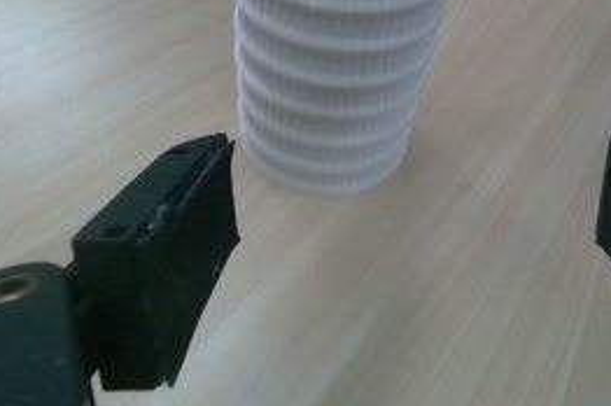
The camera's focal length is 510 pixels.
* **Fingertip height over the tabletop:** 9.1 cm
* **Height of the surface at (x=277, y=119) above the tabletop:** 3.7 cm
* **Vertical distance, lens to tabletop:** 17.4 cm
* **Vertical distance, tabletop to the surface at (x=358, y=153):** 2.6 cm
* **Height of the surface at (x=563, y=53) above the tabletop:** 0.0 cm
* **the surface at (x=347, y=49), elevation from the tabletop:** 7.8 cm
